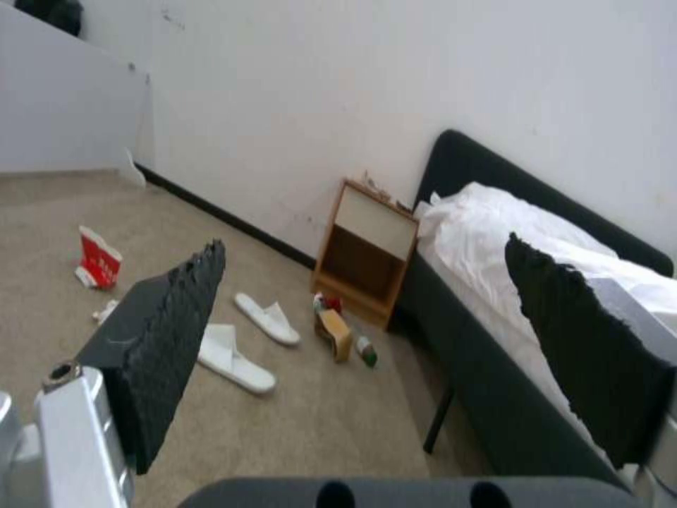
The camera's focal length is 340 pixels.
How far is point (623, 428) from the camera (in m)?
0.086
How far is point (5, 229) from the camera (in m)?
0.938
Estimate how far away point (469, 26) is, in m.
1.738
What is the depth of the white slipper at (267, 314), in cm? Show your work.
True size ≈ 25.6 cm
Opposite edges: (245, 294), (298, 342)
Size in pixels = √((298 - 245)² + (342 - 294)²) = 72 px
Depth = focal length × true size / size in pixels = 340 × 25.6 / 72 = 120.9 cm
